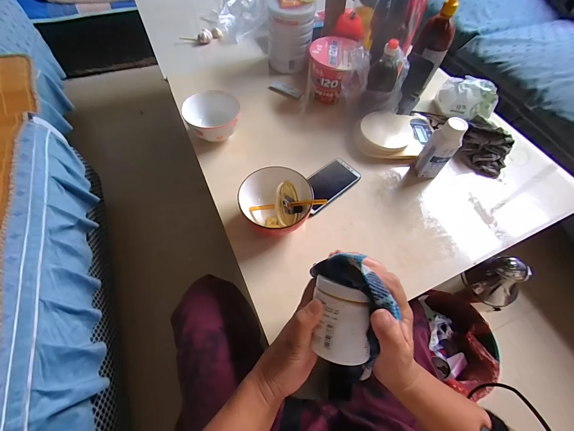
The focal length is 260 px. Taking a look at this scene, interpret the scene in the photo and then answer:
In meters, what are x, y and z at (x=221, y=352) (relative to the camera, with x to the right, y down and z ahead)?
(-0.113, 0.236, 0.455)

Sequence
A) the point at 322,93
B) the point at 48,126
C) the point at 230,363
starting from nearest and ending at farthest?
the point at 230,363 → the point at 322,93 → the point at 48,126

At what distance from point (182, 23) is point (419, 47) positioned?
79.8 centimetres

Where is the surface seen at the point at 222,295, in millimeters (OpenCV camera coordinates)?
(-121, 150, 499)

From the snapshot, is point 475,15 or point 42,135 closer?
point 42,135

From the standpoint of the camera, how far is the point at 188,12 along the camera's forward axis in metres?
1.002

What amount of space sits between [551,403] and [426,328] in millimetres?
1060

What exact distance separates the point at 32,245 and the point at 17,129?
0.366 m

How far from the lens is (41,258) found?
59.8 cm

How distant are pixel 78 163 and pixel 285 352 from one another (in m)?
0.970

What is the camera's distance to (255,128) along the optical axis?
0.639 metres

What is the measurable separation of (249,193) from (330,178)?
188 millimetres

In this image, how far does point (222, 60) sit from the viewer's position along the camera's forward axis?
85.4cm

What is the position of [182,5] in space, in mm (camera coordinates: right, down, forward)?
(-411, -824, 1037)

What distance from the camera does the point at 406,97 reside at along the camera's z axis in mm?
667

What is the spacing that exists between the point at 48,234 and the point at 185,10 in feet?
3.041

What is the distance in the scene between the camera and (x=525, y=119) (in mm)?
1036

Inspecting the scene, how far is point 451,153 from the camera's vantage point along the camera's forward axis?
53.2 cm

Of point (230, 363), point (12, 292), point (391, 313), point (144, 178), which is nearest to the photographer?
point (391, 313)

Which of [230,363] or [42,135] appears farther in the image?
[42,135]

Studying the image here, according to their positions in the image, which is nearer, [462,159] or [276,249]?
[276,249]

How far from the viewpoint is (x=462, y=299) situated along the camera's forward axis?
78.5 cm

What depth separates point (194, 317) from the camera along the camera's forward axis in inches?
18.73
